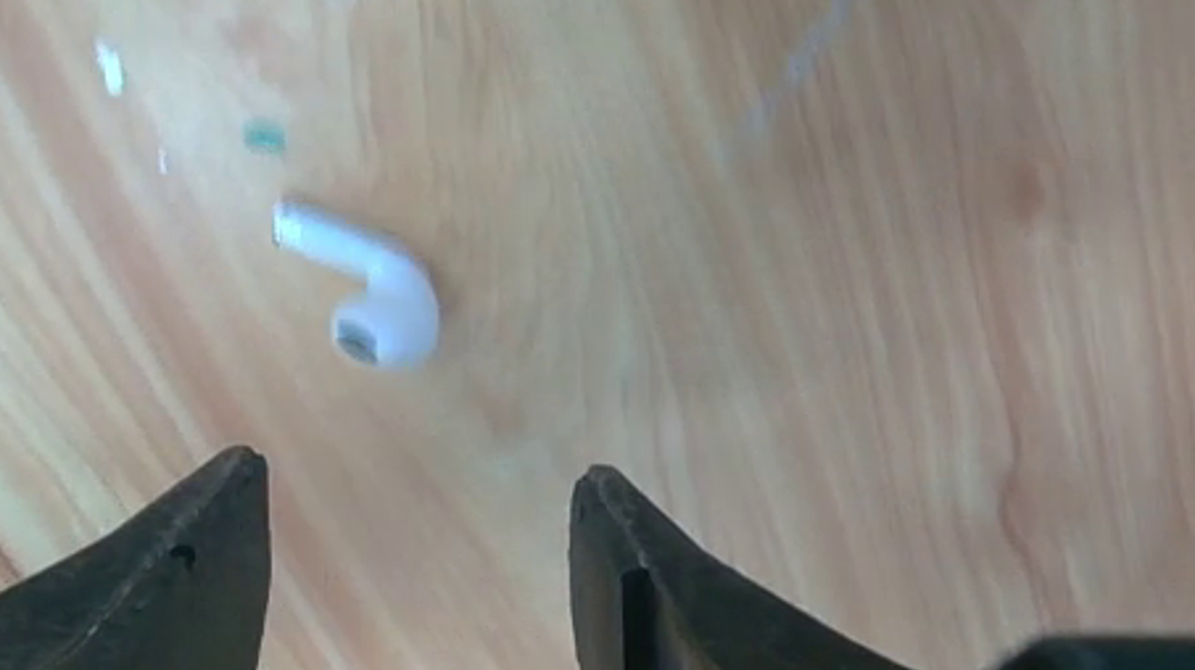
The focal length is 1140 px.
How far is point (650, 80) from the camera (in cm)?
16.7
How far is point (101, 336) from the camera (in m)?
0.20
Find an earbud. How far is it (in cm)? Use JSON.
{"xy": [391, 317], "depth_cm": 18.9}
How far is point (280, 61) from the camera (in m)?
0.17
